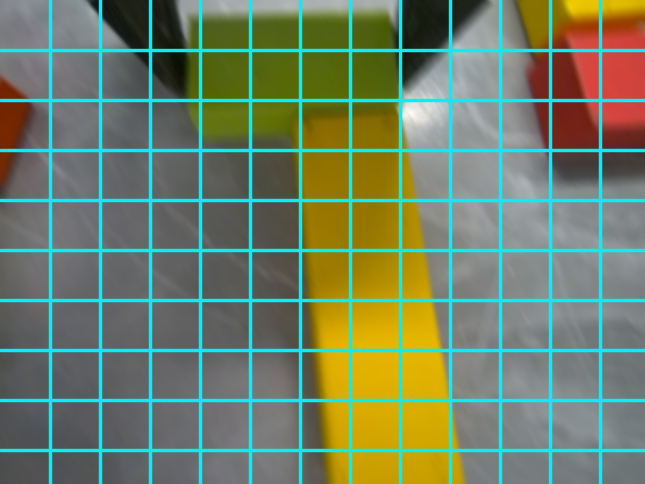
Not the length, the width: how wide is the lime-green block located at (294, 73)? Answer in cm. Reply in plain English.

The lime-green block located at (294, 73) measures 3.0 centimeters across.

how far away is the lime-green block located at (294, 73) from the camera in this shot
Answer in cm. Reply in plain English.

The z-distance from the camera to the lime-green block located at (294, 73) is 8.0 centimeters.

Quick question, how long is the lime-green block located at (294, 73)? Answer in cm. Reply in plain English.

The longest visible dimension of the lime-green block located at (294, 73) is 5.9 centimeters.

